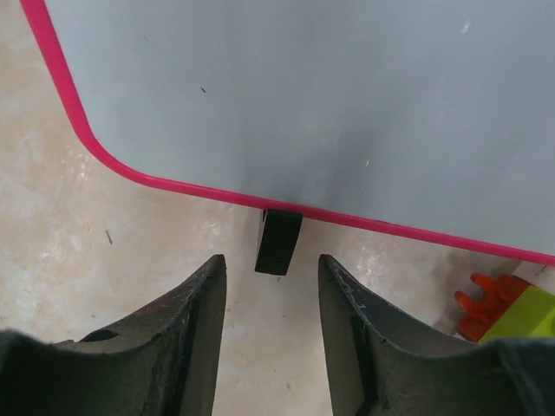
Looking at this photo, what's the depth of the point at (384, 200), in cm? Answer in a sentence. Seen from the camera, the point at (384, 200) lies at a depth of 13.4 centimeters.
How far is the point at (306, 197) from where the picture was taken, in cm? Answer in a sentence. Looking through the camera, the point at (306, 197) is about 13.7 centimeters away.
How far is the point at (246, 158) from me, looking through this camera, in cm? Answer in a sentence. The distance from the camera to the point at (246, 158) is 12.8 centimeters.
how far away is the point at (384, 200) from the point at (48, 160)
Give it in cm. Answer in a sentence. The actual distance between the point at (48, 160) and the point at (384, 200) is close to 15.4 centimeters.
